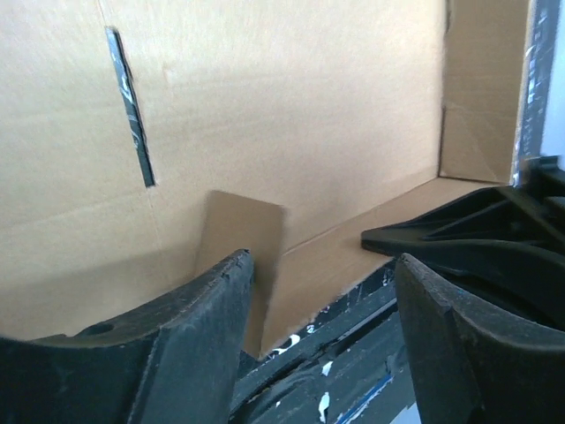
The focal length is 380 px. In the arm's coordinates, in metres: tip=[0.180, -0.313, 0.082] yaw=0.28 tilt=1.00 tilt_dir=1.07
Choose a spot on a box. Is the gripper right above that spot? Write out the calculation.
Box: pixel (284, 90)
Going straight down, the gripper lands at: (227, 230)
Offset right in the picture ≈ 0.037 m
Offset up in the picture ≈ 0.070 m
Picture right, in the arm's axes = (cos(yaw), sin(yaw)) = (cos(0.28), sin(0.28)) = (0.961, 0.276)
Picture up, in the arm's axes = (-sin(yaw), cos(yaw)) = (-0.276, 0.961)
Move = offset right × picture right + offset up × picture up = 0.037 × (0.961, 0.276) + 0.070 × (-0.276, 0.961) = (0.016, 0.077) m
New position = tip + move = (0.180, -0.313) + (0.016, 0.077) = (0.196, -0.236) m
Length of the move = √(0.016² + 0.077²) = 0.079 m
Lined up (within 0.02 m)? 0.079 ≥ 0.02, so no
